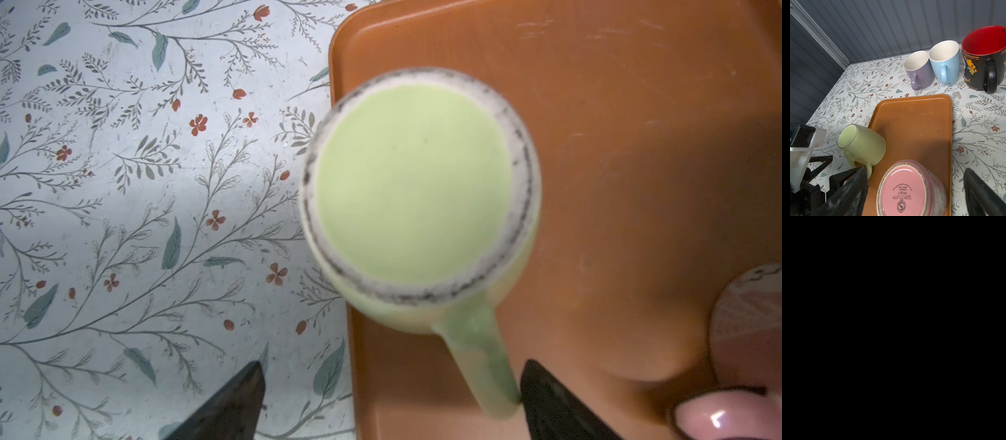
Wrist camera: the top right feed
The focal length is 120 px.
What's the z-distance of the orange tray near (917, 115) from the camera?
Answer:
about 0.367 metres
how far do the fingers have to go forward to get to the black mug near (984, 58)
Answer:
about 0.210 metres
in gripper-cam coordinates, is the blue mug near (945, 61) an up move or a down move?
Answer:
up
